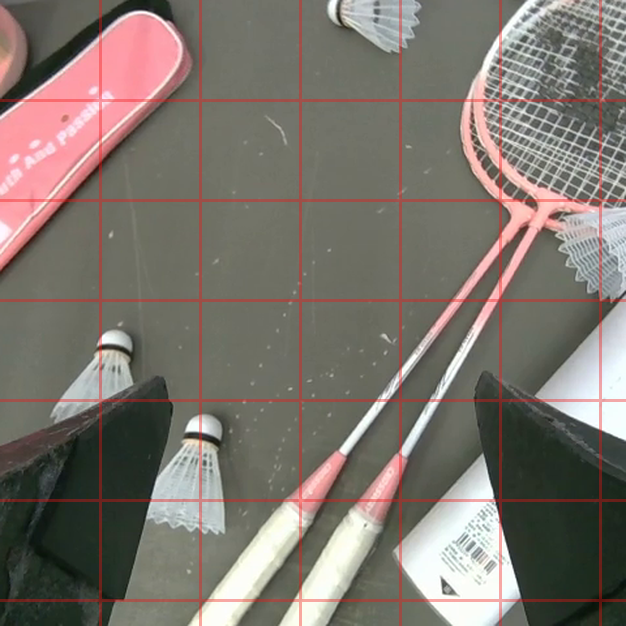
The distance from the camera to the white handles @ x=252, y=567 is 33.5cm.
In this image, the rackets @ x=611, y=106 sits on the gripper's right.
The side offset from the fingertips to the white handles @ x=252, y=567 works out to 5.2cm to the left.
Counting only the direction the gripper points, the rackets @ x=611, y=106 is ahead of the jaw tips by 28.2cm.
